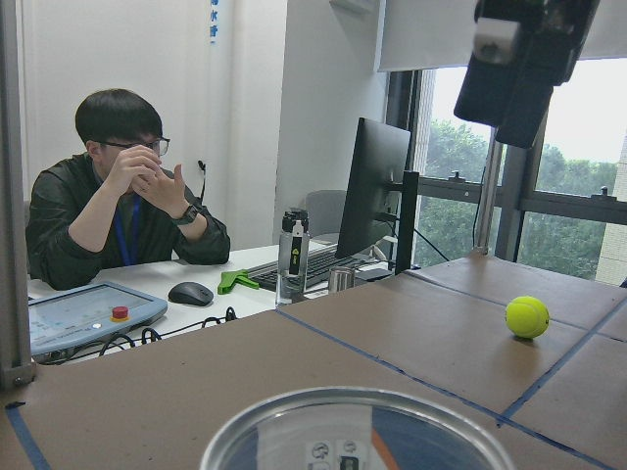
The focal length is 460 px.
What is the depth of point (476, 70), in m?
0.252
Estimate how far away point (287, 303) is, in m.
1.068
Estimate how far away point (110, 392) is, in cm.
50.3
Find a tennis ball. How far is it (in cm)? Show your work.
Location: (525, 312)
Edges: (527, 296), (527, 338)
Size in pixels = 338 - 296 = 42 px
Real size ~ 6.7 cm
Depth = focal length * real size / size in pixels = 460 * 6.7 / 42 = 73.4 cm
